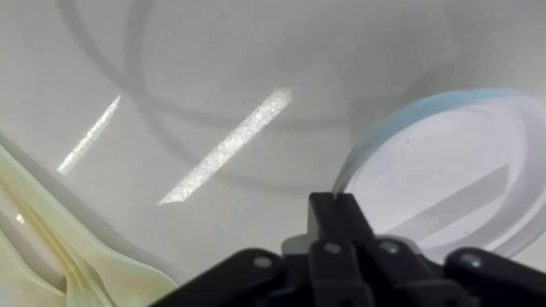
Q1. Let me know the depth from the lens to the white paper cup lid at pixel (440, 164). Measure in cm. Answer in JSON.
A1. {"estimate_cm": 21}

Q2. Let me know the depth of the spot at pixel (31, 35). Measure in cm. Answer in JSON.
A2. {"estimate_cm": 20}

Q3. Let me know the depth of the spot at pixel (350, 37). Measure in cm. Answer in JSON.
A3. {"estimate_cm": 21}

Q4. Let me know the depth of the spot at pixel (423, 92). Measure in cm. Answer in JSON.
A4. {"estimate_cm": 22}

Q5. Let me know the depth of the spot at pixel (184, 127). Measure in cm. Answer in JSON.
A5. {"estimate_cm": 23}

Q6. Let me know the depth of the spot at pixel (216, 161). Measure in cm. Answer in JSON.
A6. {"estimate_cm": 24}

